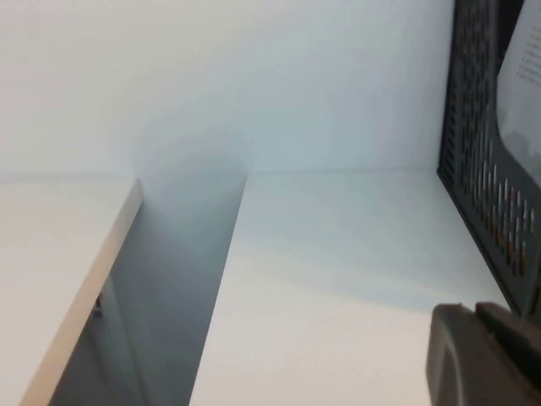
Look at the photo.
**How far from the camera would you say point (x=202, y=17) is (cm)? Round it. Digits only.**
53

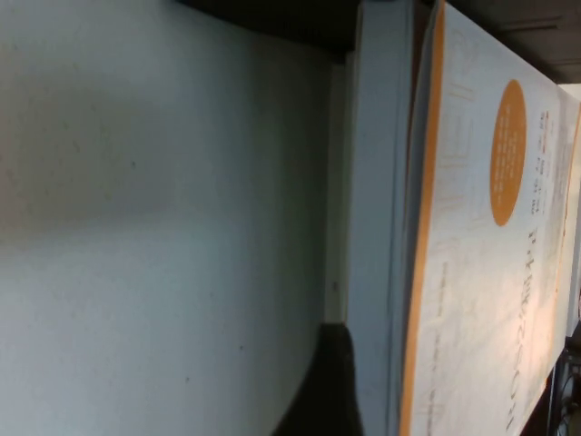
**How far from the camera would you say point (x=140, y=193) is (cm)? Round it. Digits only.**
15

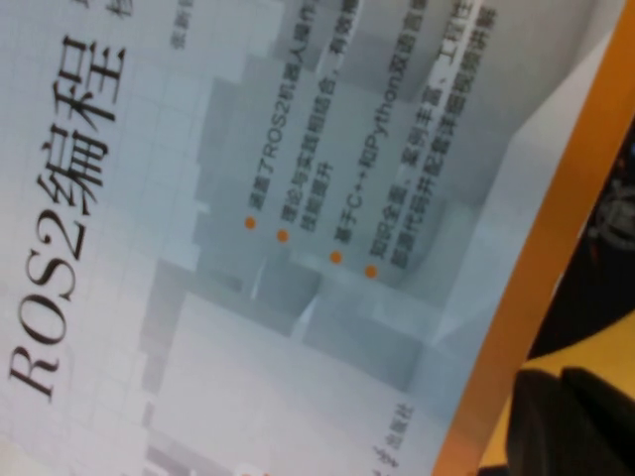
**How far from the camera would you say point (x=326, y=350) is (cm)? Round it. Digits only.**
14

